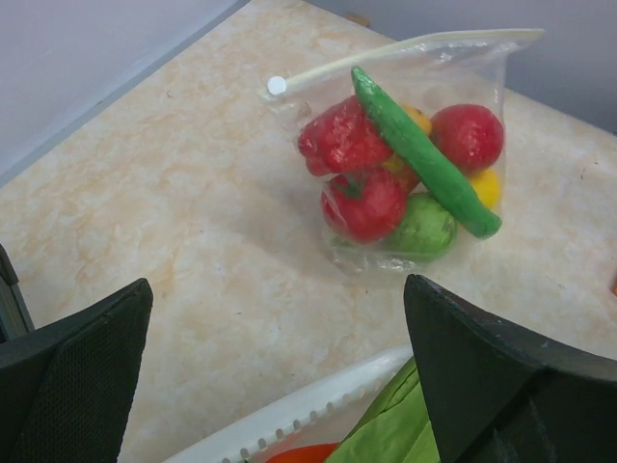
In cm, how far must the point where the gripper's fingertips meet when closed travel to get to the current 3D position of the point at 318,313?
30.5

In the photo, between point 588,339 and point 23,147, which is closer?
point 588,339

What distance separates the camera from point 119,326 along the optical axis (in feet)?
0.368

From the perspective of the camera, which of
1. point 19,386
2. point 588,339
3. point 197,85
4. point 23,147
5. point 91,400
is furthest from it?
point 197,85

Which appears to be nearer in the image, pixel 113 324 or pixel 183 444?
pixel 113 324

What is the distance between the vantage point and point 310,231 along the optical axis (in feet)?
1.626

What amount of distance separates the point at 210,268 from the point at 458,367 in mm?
384

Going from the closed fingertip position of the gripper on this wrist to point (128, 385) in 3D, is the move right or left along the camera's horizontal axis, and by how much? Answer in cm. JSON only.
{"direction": "left", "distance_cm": 4.4}

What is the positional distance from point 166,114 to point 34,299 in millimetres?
297

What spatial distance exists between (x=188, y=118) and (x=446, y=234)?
1.247 feet

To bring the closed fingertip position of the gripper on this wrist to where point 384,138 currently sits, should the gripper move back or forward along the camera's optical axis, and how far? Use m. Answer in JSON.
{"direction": "forward", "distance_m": 0.211}

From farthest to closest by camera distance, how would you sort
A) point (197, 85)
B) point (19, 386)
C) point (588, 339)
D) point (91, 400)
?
point (197, 85) → point (588, 339) → point (91, 400) → point (19, 386)

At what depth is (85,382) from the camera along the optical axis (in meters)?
0.093

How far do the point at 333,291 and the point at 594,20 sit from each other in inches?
21.01

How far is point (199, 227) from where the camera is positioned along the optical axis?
0.486 meters

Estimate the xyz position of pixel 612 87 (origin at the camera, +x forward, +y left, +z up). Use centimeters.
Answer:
(64.6, -45.2, 21.5)

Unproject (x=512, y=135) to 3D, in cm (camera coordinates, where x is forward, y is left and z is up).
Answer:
(60.4, -28.6, 13.5)

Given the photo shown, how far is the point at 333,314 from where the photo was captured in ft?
1.463

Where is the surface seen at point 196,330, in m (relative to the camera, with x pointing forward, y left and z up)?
(0.424, 0.117, -0.102)

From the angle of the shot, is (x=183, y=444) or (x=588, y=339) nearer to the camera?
(x=183, y=444)

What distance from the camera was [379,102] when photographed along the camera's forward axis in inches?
13.38

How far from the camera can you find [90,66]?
0.558m

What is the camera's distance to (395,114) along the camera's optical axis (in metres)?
0.342

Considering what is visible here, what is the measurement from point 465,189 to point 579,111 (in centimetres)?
47.1

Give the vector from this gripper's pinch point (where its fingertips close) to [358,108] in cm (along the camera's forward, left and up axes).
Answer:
(21.0, -5.2, 12.4)

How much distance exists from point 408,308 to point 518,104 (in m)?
0.605

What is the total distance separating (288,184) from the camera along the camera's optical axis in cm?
52.9
